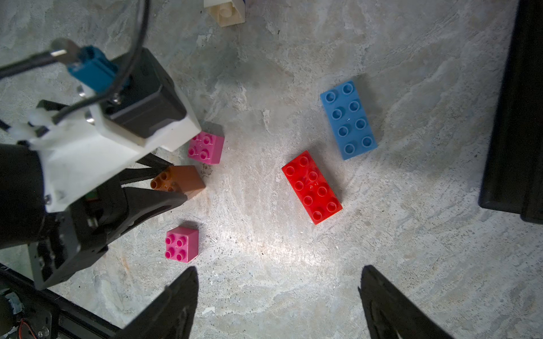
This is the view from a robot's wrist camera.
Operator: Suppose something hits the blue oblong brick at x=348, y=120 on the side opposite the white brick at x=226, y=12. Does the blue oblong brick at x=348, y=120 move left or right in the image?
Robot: Left.
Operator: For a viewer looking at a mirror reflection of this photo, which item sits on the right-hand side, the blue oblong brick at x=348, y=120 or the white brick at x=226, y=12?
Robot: The white brick.
